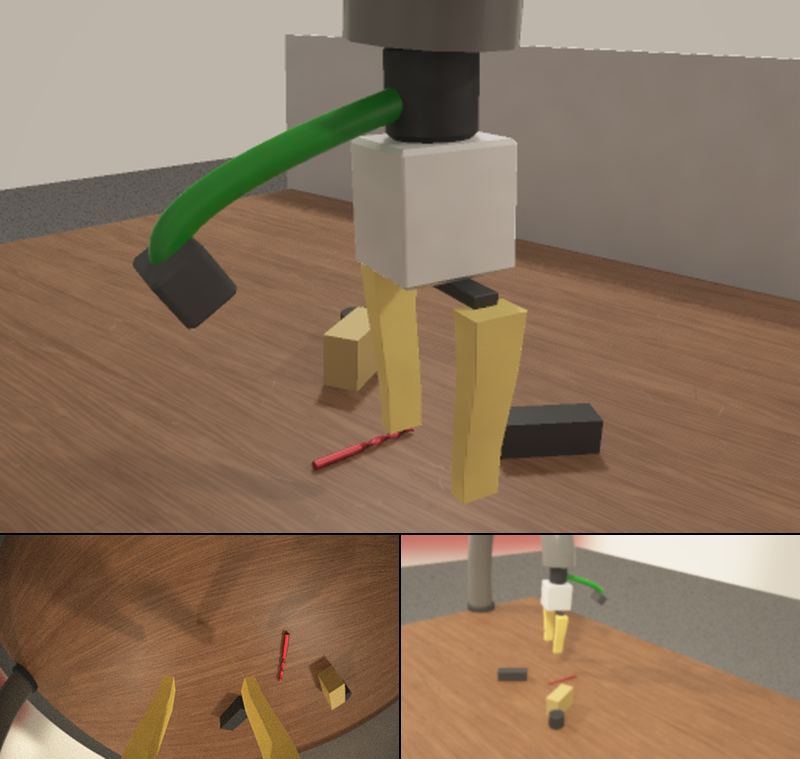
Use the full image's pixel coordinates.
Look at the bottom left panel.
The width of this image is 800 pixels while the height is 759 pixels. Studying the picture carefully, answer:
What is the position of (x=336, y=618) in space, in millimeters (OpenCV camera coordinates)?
(168, -35, 152)

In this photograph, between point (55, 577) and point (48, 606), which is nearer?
point (55, 577)

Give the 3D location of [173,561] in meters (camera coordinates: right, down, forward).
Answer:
(-0.023, -0.075, 0.132)

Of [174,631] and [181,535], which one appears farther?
[174,631]

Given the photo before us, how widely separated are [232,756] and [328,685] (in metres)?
0.351

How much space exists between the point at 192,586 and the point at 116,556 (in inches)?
3.15

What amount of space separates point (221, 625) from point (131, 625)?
9.6cm

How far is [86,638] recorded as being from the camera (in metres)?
0.182

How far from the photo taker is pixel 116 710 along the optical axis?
277 mm

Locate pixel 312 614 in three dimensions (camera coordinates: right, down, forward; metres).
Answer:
(0.125, -0.036, 0.153)

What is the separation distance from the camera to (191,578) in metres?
0.141

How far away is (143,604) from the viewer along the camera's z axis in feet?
0.512

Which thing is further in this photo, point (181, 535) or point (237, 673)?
point (237, 673)

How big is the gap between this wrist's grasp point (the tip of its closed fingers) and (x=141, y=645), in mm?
92

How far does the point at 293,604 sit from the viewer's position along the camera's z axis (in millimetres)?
149

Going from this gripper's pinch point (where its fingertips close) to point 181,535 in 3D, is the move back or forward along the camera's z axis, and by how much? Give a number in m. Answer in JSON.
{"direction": "back", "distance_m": 0.029}

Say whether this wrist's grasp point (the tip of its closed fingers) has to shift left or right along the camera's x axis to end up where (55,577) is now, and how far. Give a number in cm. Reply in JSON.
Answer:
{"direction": "left", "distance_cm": 18.0}

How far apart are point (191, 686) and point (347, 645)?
0.775ft

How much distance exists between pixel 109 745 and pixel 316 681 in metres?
0.585

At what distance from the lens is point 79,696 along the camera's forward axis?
26.3 cm

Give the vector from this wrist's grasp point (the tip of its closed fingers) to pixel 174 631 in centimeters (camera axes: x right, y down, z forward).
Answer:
(-3.5, -5.1, 2.6)

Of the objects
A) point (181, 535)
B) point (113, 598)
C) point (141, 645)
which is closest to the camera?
point (181, 535)

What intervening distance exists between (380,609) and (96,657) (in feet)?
1.386

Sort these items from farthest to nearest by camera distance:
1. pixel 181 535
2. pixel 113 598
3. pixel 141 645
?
pixel 141 645, pixel 113 598, pixel 181 535

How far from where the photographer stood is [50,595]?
146mm

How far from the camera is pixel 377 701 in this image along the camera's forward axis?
27.6cm

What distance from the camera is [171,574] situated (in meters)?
0.139
